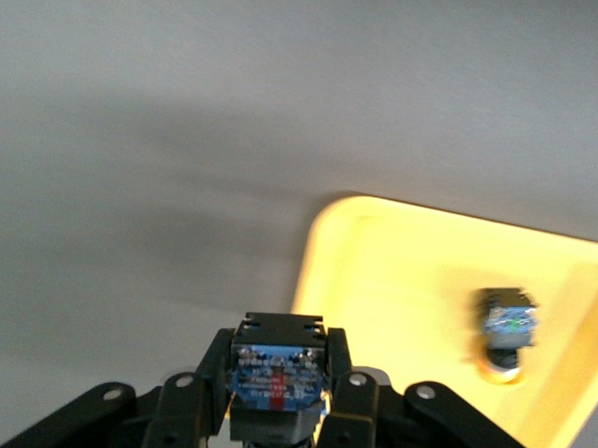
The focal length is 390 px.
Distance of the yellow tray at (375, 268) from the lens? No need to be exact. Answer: ~319 mm
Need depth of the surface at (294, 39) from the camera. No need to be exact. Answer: ~263 mm
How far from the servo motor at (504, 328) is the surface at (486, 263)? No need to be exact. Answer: ~51 mm
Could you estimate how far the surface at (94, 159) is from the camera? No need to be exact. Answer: ~309 mm
